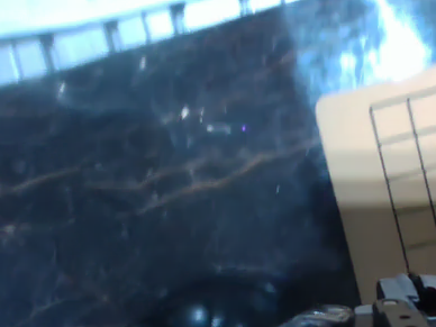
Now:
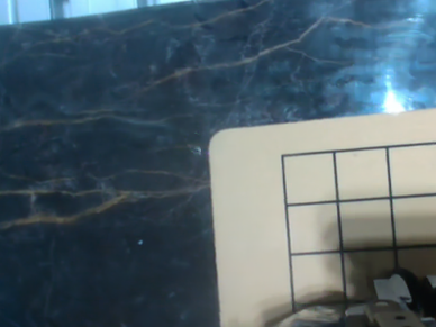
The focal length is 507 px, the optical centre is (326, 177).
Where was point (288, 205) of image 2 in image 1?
[380, 145]
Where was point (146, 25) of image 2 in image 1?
[251, 28]
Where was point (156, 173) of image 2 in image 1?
[280, 136]
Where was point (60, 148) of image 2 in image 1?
[204, 131]
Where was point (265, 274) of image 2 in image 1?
[373, 194]
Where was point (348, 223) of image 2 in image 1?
[427, 146]
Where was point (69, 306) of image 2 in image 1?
[234, 243]
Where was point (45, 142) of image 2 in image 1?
[192, 128]
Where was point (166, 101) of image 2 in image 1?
[278, 82]
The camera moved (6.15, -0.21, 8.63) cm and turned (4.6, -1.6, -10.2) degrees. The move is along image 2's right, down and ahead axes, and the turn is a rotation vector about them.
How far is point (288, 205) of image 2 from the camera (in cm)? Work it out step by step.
In image 1: (380, 145)
Lens distortion: small
Corrected for the turn = (380, 145) rotated by (-4.6, 1.6, 10.2) degrees = (395, 197)
Shift in x = 395 - 288 = 107 px
Pixels from centre = 395 - 326 = 69 px
Depth = (focal length * move right - pixels from centre * move ahead) / shift = (507 * 6.15 - 69 * 8.63) / 107 = (3118.05 - 595.47) / 107 = 2522.58 / 107 = 23.6 cm
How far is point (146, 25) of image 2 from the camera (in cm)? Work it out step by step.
In image 1: (251, 28)
Lens distortion: small
Corrected for the turn = (251, 28) rotated by (-4.6, 1.6, 10.2) degrees = (290, 62)
Shift in x = 290 - 146 = 144 px
Pixels from centre = 290 - 326 = -36 px
Depth = (focal length * move right - pixels from centre * move ahead) / shift = (507 * 6.15 - (-36) * 8.63) / 144 = (3118.05 - (-310.68)) / 144 = 3428.73 / 144 = 23.8 cm
